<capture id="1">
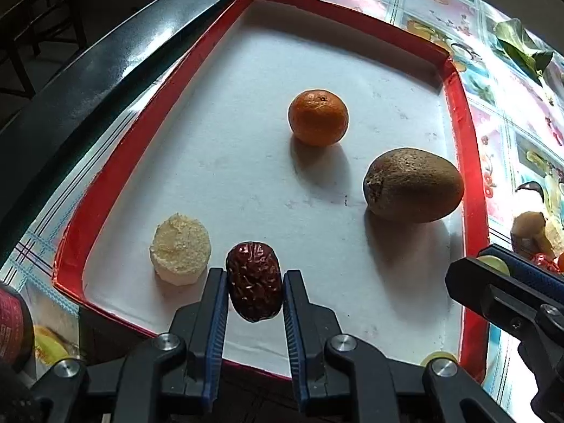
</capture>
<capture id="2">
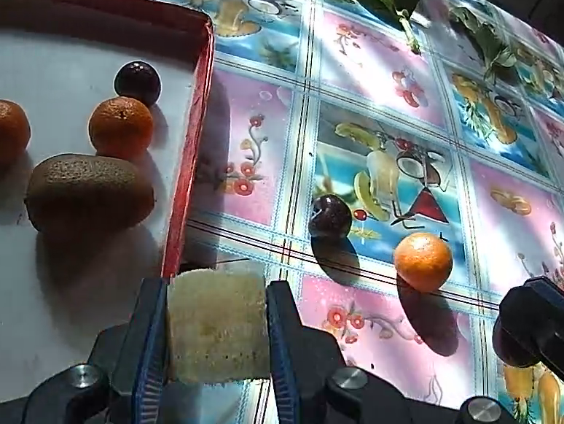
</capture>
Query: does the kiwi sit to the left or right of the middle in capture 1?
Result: Right
